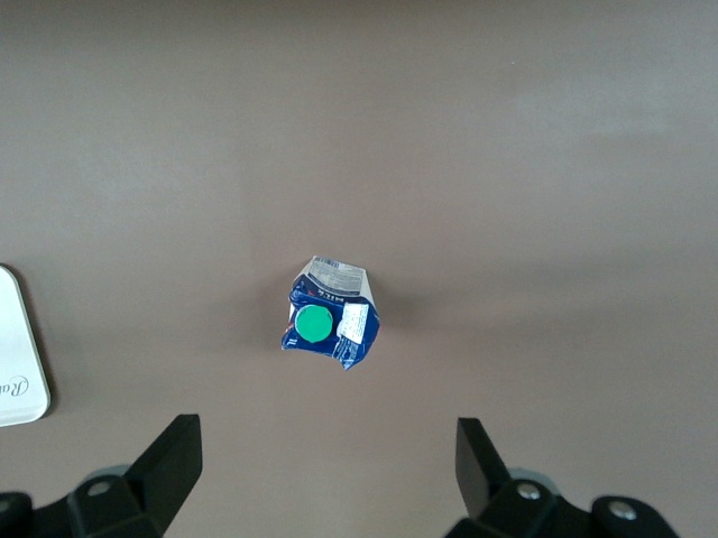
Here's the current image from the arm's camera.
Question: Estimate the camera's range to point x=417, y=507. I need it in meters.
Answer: 0.627

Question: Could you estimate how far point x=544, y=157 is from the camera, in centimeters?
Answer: 55.7

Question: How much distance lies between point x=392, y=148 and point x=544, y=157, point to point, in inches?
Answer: 7.8

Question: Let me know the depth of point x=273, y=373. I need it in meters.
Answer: 0.590

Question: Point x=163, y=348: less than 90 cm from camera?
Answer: yes

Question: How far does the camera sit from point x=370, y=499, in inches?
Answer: 24.5

